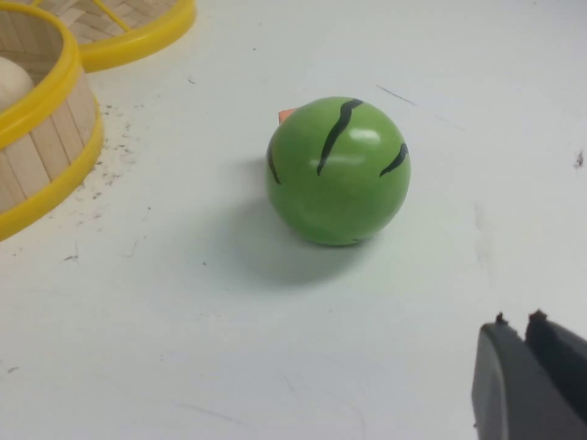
How far is the spot at x=459, y=212 from me, looking through this camera, in centimetres? Answer in a sentence.
It's about 31.7 cm away.

Next: depth of the spot at x=458, y=154 minus depth of the spot at x=535, y=296. (Unit: centimetres) Tell me briefly.
By about 8.8 cm.

Between the spot at x=339, y=203 and the spot at x=233, y=91, which is further from where the shot was taken? Answer in a sentence.
The spot at x=233, y=91 lies farther out.

